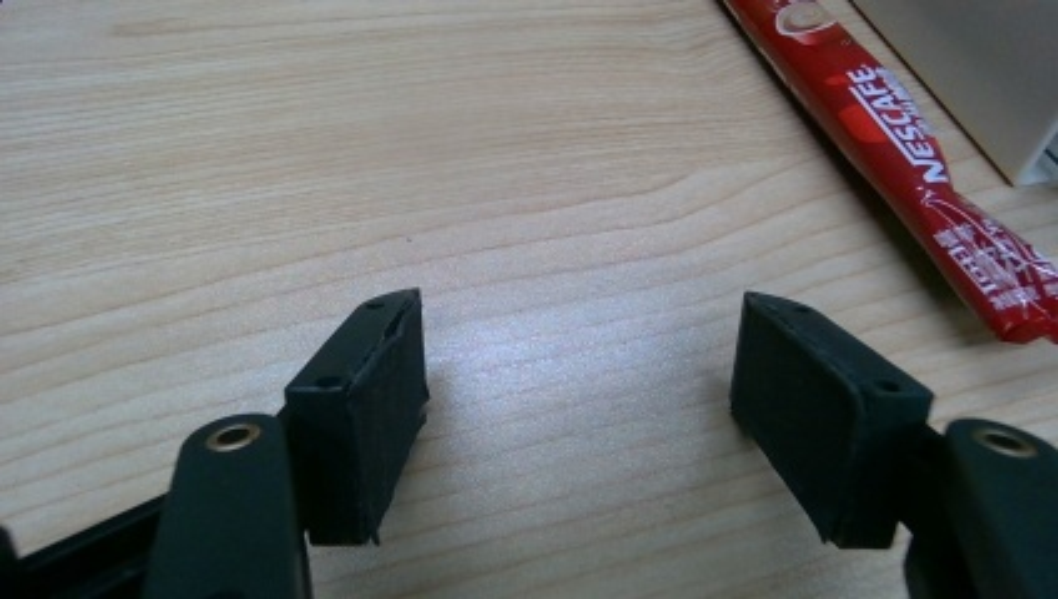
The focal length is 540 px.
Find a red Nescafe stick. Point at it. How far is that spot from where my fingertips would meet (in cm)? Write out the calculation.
Where the fingertips would meet: at (575, 336), depth ≈ 11.4 cm
Red Nescafe stick: at (919, 163), depth ≈ 12.0 cm
Forward = object depth - fingertip depth = 12.0 - 11.4 = 0.6 cm
Right of the fingertips ≈ 7.7 cm
Down from the fingertips ≈ -3.8 cm
Distance = sqrt(forward^2 + right^2 + down^2) = sqrt(0.6^2 + 7.7^2 + (-3.8)^2) = 8.6 cm
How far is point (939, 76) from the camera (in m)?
0.149
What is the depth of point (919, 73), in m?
0.154
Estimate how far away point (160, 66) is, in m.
0.157
